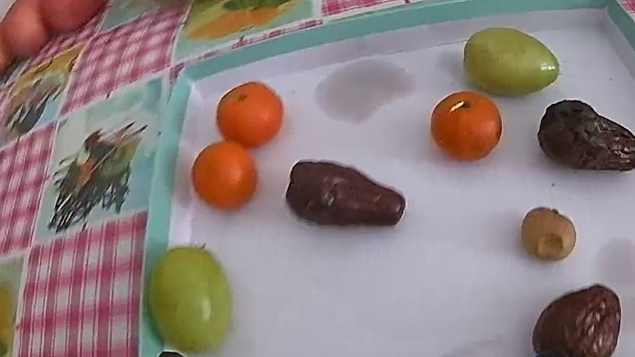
> Could you tell me the width of the dark wrinkled date? Round it. Use a full sentence.
The span of the dark wrinkled date from edge to edge is 1 inch.
> I want to know how far the small tan fruit near (548,234) is from the green fruit near (189,300). Round it. Use a full sentence.
Measured point to point, the small tan fruit near (548,234) and the green fruit near (189,300) are 6 inches apart.
> Measure longest side of the dark wrinkled date. Round it. Use a full sentence.
The longest visible dimension of the dark wrinkled date is 2 inches.
> How far away does the green fruit near (189,300) sit from the point where this was shot? Round it. Use a full sentence.
The green fruit near (189,300) is at a depth of 7 inches.
